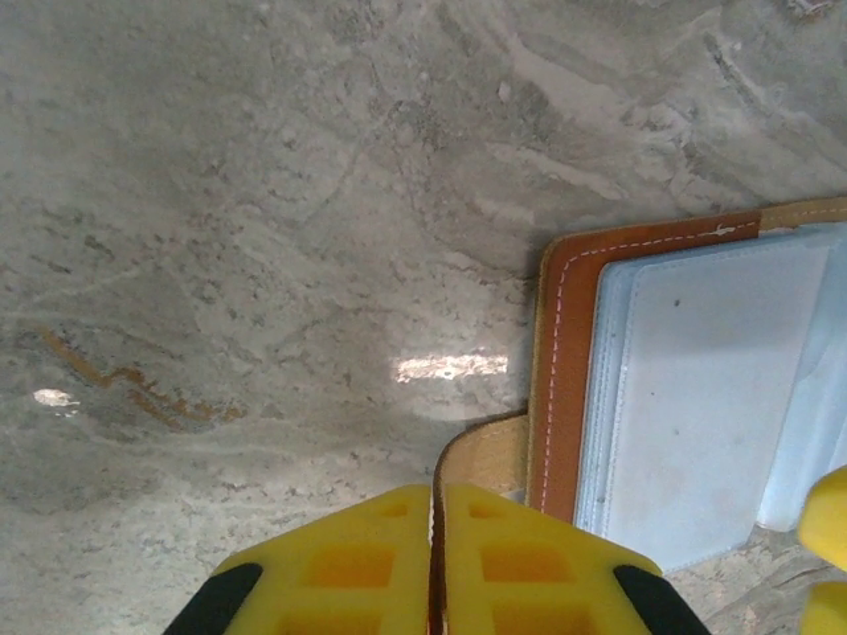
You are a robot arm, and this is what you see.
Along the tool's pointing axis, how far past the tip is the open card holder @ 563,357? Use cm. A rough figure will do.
3 cm more.
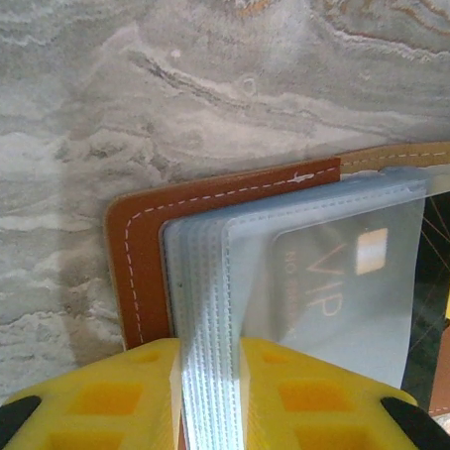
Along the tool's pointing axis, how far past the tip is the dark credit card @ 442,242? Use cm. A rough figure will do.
2 cm more.
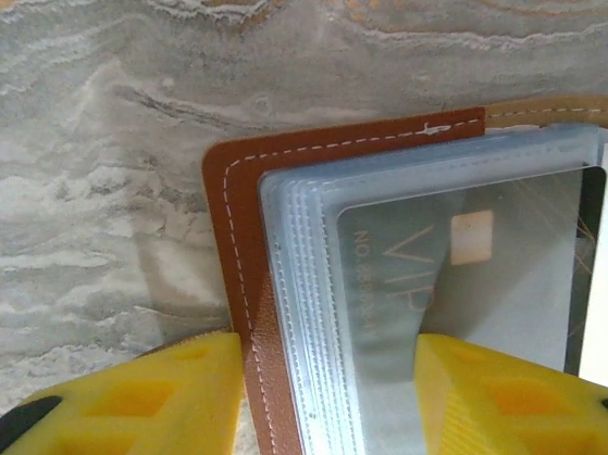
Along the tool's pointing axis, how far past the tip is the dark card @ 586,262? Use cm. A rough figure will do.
1 cm more.
